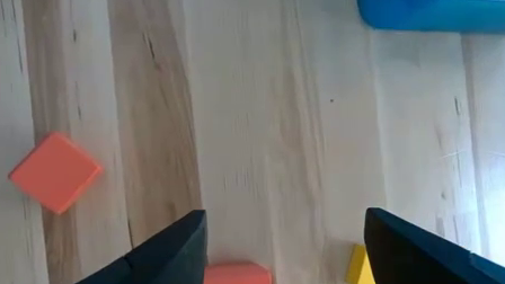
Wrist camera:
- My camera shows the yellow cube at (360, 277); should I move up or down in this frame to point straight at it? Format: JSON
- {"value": "down"}
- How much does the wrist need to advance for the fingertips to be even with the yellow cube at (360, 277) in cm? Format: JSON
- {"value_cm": 10.6}
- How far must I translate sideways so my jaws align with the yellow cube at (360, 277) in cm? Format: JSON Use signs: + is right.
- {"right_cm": 5.9}
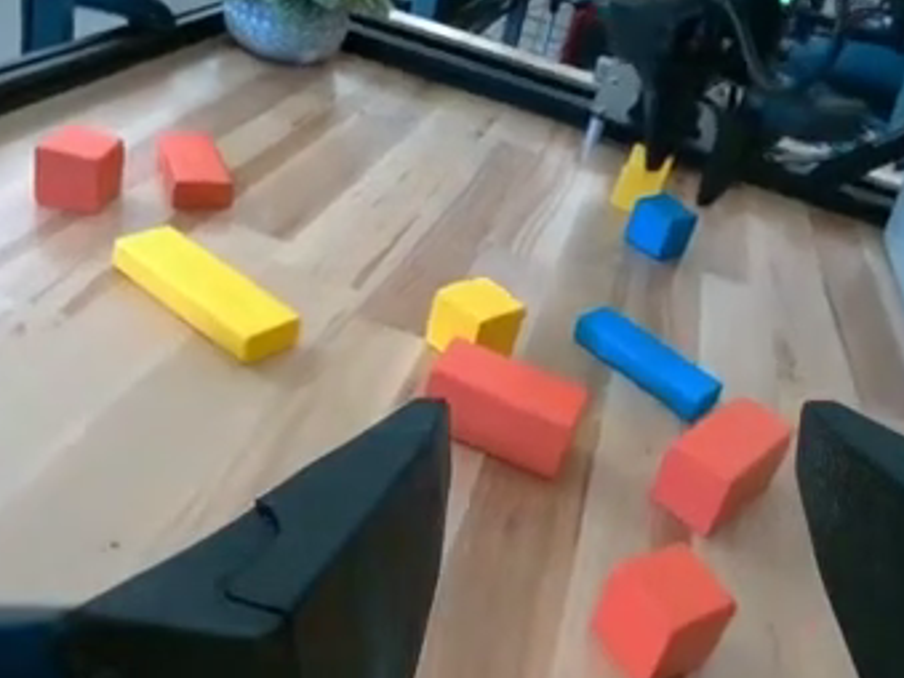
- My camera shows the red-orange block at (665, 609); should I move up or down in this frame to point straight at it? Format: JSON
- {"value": "down"}
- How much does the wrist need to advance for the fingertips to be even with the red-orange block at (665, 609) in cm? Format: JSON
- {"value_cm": 12.3}
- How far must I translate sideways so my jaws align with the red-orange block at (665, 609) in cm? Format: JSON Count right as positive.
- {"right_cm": 2.2}
